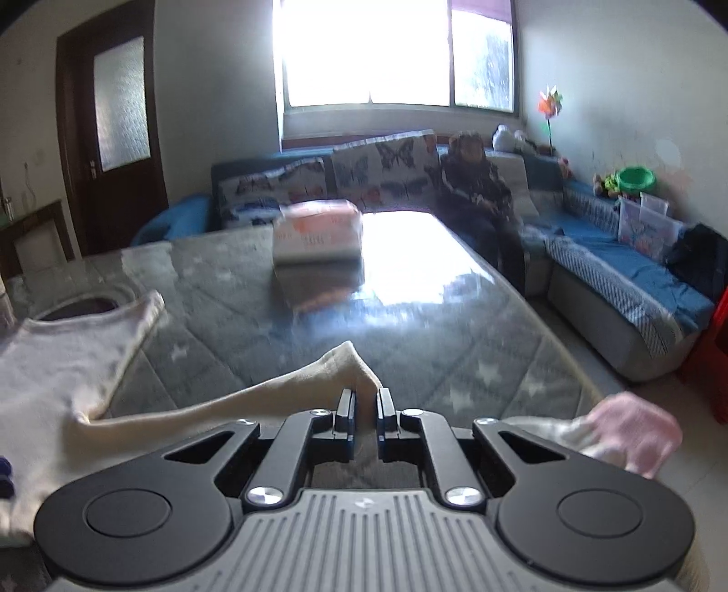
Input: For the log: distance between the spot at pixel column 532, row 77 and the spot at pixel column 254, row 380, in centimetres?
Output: Around 318.5 cm
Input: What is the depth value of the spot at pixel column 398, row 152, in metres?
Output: Around 1.727 m
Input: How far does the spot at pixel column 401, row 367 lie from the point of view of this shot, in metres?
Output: Around 0.263 m
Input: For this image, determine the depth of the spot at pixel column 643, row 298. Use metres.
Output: Around 0.940 m
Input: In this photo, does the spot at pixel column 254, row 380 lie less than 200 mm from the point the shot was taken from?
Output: No
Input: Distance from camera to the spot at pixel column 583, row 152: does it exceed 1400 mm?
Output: Yes
